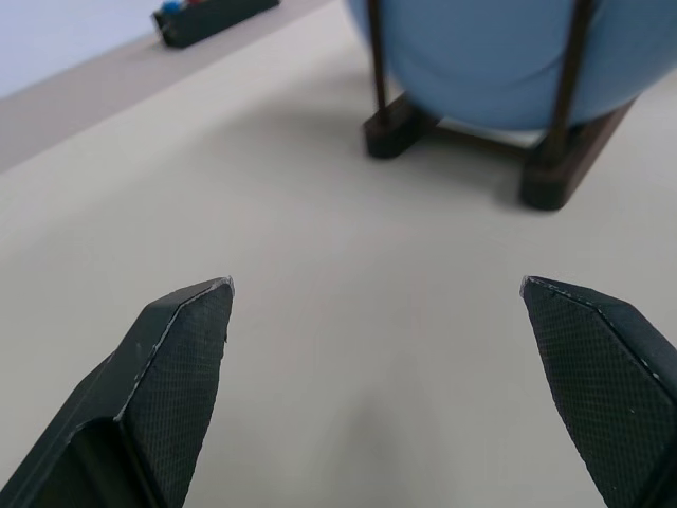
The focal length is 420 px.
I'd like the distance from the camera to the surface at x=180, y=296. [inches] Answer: approx. 3.2 inches
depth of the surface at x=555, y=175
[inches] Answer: approx. 8.0 inches
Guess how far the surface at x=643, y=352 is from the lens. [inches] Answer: approx. 2.5 inches
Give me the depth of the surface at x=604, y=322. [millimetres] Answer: approx. 71 millimetres
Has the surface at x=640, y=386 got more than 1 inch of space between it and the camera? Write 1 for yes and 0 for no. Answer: 1
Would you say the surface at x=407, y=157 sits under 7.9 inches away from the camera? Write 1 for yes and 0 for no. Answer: 0
